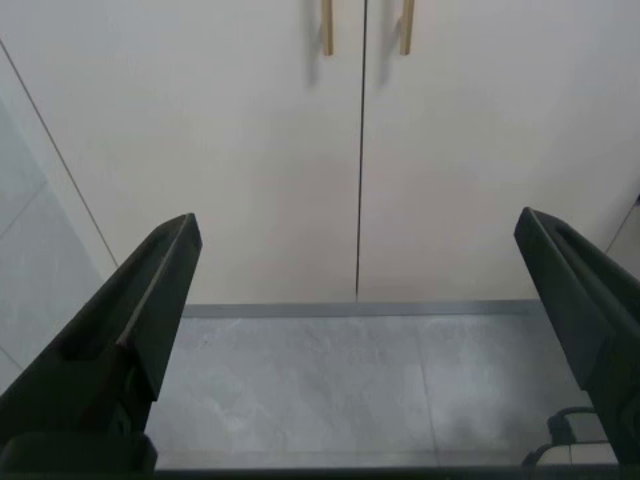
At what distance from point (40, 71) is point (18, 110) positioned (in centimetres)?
6.5

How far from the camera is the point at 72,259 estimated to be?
654 mm

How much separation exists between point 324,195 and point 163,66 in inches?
9.94

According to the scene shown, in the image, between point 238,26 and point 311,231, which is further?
point 311,231

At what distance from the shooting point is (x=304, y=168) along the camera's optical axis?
56.8 cm

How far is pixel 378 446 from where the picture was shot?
692 millimetres

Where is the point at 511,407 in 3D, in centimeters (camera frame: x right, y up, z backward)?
(32.9, -28.8, -73.2)

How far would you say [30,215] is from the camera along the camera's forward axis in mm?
571

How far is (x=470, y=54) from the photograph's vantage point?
46.5 cm

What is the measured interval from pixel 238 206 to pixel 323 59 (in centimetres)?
23.7

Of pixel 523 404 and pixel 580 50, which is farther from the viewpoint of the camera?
pixel 523 404

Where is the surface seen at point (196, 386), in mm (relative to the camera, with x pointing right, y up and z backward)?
(-218, -258, -764)

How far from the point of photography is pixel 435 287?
0.744m

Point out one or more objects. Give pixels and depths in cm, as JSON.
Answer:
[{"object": "cabinet doors", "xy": [210, 147], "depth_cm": 54.5}, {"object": "floor", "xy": [302, 387], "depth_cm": 76.7}]

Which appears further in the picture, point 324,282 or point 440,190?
point 324,282

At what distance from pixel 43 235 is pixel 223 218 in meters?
0.244

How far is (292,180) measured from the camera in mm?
582

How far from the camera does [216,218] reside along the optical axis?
2.054 ft
